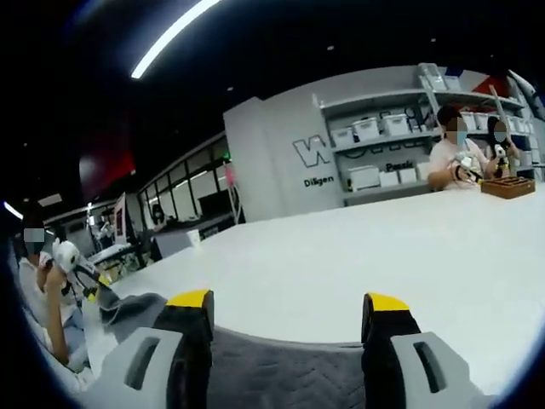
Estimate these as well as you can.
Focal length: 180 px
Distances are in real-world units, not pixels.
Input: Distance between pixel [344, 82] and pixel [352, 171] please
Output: Around 1.57 m
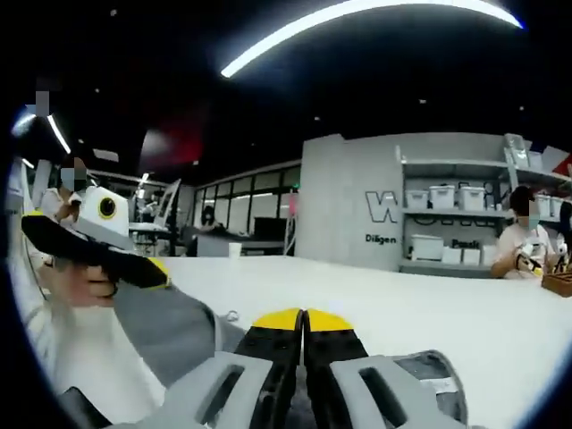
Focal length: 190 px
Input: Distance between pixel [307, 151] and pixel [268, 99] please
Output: Around 1.23 m
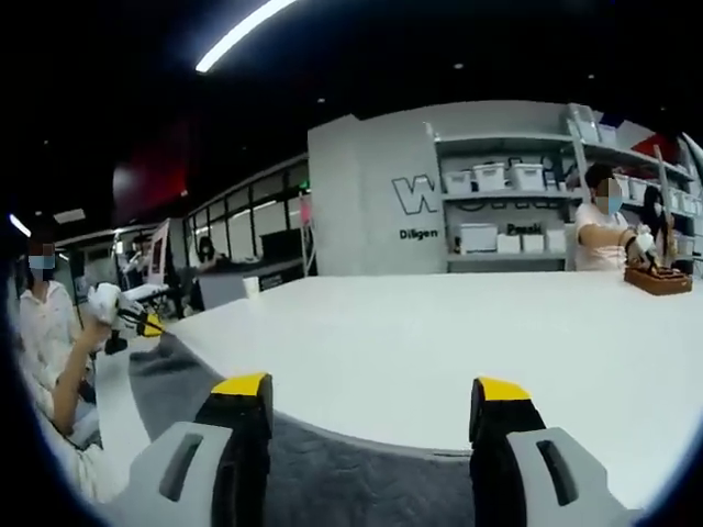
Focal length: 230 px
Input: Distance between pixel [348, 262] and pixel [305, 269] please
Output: Around 0.59 m
